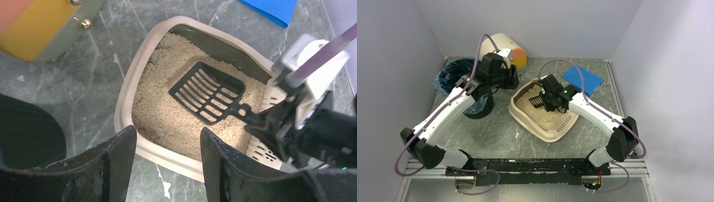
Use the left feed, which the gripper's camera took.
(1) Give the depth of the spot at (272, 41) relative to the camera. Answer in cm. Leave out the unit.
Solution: 52.0
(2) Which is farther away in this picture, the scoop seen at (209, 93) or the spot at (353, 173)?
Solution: scoop seen at (209, 93)
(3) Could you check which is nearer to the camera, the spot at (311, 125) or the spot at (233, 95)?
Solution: spot at (311, 125)
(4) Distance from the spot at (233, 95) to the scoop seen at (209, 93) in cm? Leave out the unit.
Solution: 4.4
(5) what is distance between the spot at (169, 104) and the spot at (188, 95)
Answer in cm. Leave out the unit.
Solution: 6.2
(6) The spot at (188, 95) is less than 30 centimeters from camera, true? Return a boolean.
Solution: False
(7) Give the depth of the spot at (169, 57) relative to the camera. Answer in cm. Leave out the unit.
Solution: 40.9
